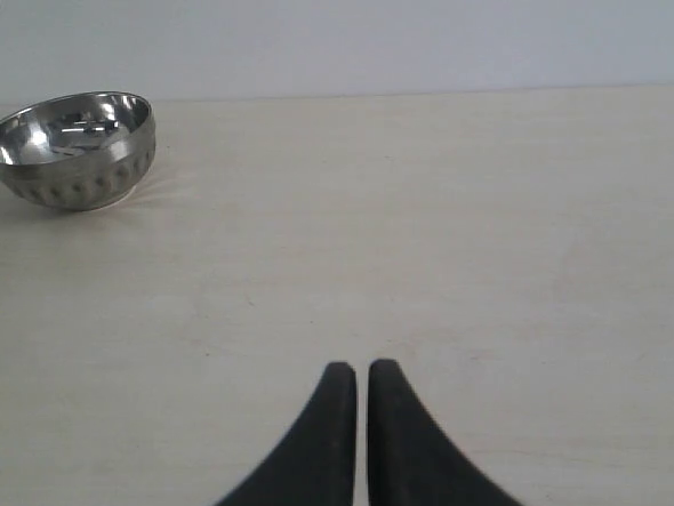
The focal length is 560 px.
Q: lateral offset of the smooth steel bowl at <70, 160> from the end effector's fingertips. -> left 21.4 centimeters
How far forward of the tool tip is the smooth steel bowl at <70, 160>, along the tool axis? -> 32.1 centimeters
